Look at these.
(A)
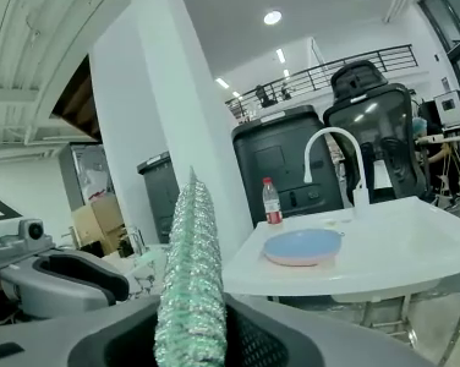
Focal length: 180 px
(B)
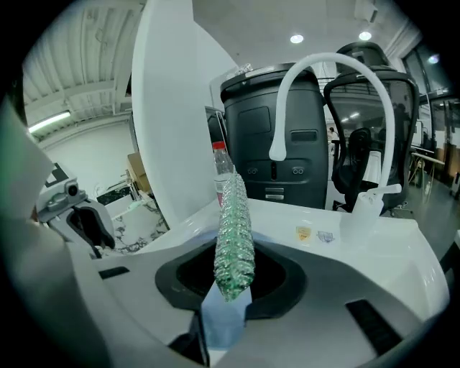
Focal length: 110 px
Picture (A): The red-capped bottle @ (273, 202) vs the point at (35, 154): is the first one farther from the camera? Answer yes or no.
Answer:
no
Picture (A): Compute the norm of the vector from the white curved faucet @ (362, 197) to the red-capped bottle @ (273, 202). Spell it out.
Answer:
thirty-five centimetres
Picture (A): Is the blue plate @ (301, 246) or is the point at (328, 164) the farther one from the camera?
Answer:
the point at (328, 164)
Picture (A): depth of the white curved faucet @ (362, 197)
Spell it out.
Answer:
sixty-four centimetres
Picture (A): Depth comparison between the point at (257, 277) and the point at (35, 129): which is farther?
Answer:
the point at (35, 129)
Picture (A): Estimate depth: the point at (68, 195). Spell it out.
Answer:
one hundred eighty-six centimetres
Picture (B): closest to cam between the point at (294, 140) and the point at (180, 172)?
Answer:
the point at (180, 172)
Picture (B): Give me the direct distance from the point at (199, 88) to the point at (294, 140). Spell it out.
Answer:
forty-six centimetres
